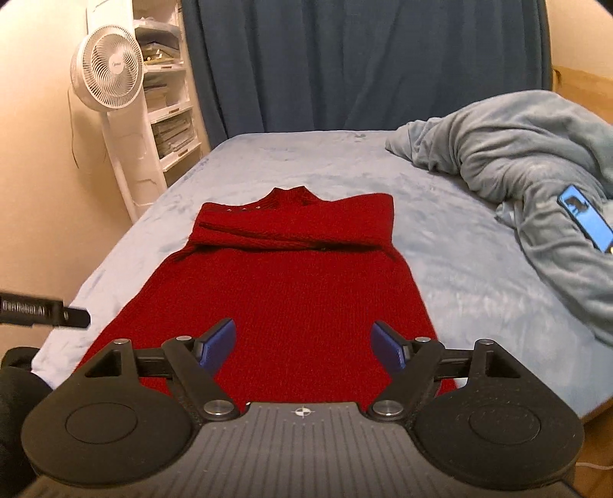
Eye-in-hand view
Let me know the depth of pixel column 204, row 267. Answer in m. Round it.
Around 0.53 meters.

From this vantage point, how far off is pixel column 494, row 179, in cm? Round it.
Around 61 centimeters.

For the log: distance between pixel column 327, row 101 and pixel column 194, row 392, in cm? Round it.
Around 155 centimeters.

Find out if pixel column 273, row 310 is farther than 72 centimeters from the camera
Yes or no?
No.

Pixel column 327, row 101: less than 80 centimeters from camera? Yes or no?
No.

